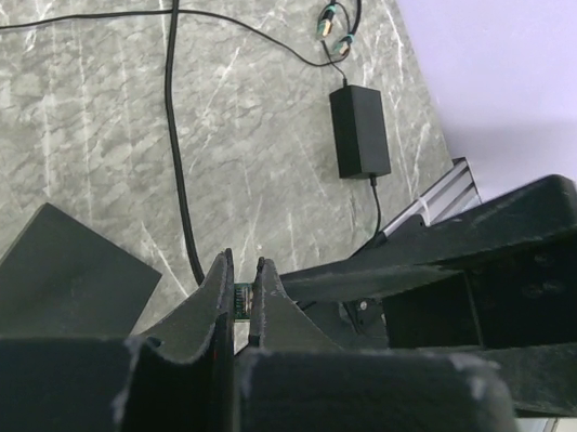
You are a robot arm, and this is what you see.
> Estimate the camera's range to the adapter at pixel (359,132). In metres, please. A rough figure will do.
about 0.49 m
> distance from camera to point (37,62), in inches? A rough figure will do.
about 12 in
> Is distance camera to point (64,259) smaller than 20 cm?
nope
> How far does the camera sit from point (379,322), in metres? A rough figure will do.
about 0.52 m
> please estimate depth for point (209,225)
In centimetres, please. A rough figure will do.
about 39 cm
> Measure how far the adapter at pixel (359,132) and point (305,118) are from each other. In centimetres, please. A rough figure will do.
about 6 cm
